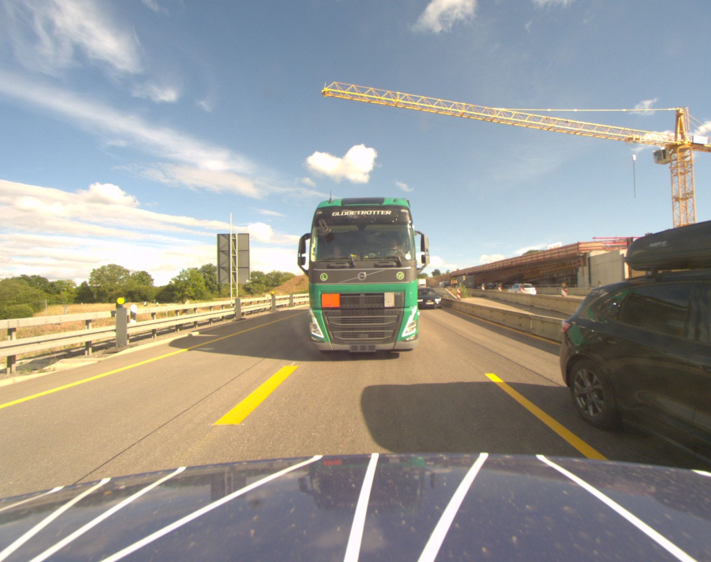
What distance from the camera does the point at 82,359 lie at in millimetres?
9321

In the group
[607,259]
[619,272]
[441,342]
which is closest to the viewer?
[619,272]

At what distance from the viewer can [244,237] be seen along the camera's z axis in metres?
20.0

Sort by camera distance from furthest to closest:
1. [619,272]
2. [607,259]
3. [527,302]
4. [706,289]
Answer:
[527,302] → [607,259] → [619,272] → [706,289]

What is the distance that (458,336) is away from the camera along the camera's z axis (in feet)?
34.2

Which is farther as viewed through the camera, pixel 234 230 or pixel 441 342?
pixel 234 230

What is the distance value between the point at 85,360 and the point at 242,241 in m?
11.8

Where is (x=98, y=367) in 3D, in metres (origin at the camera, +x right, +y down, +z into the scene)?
(-6.27, 2.13, 8.26)

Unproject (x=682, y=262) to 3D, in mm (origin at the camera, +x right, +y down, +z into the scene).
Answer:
(2840, -164, 2626)

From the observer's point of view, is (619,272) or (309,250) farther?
(309,250)

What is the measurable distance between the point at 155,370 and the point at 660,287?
8.96 m

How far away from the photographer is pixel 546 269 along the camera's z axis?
4858cm

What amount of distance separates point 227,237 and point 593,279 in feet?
64.4

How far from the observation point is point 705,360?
2.36 metres

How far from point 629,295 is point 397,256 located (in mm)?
5530

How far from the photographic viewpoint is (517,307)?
20.3 metres

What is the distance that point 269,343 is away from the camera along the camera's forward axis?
10.5 meters

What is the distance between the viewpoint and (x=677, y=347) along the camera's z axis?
2.54 meters

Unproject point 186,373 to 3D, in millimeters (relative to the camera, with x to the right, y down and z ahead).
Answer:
(-3629, 1994, 7133)

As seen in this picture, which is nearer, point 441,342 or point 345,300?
point 345,300

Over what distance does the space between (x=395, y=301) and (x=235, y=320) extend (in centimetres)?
1282

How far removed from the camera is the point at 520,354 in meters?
7.47

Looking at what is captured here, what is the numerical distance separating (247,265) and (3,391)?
14.1 meters
